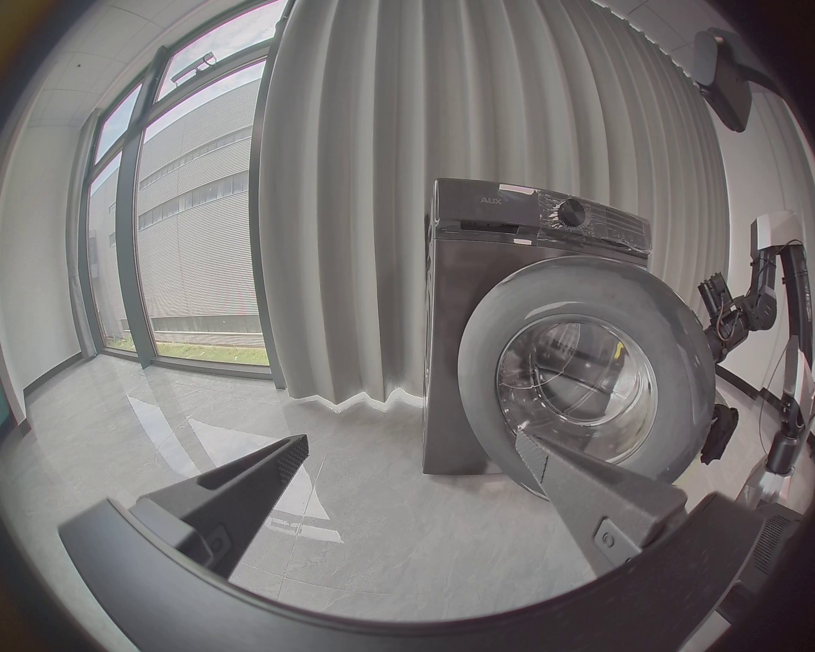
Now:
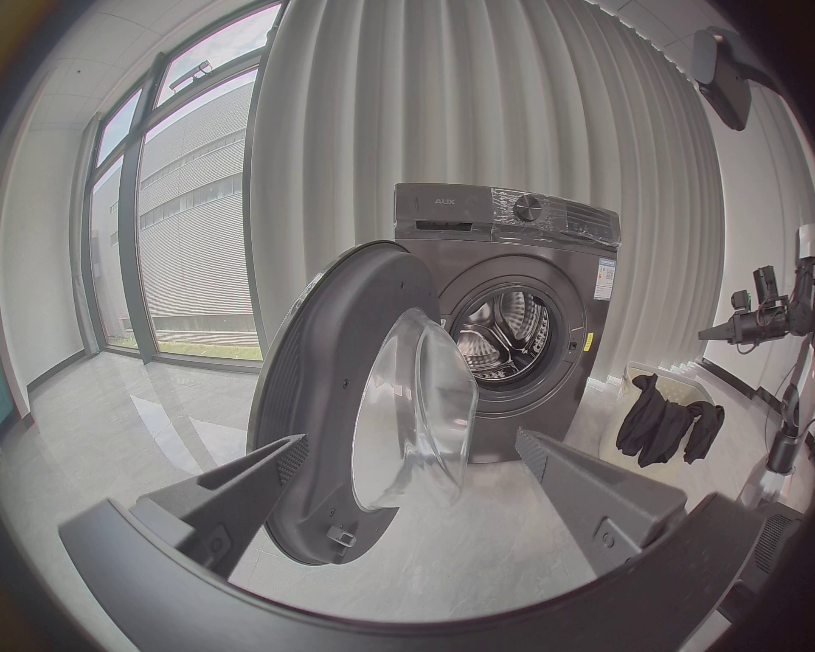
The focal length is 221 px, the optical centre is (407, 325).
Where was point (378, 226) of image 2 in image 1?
[397, 226]
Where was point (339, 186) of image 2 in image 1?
[357, 181]
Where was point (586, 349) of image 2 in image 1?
[616, 356]
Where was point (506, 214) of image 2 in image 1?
[551, 218]
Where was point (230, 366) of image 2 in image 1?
[234, 371]
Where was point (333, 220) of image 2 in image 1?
[349, 218]
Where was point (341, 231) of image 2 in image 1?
[358, 230]
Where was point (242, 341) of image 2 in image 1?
[241, 342]
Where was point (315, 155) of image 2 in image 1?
[330, 147]
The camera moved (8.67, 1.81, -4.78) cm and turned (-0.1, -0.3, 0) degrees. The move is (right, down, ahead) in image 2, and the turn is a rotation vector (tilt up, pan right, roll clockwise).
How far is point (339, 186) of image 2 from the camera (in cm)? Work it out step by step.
Match in image 1: (357, 181)
Lens distortion: too large to triangulate
Depth by eye ≈ 77.1 cm
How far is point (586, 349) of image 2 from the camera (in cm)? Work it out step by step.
Match in image 1: (616, 356)
Lens distortion: too large to triangulate
Depth by eye ≈ 51.7 cm
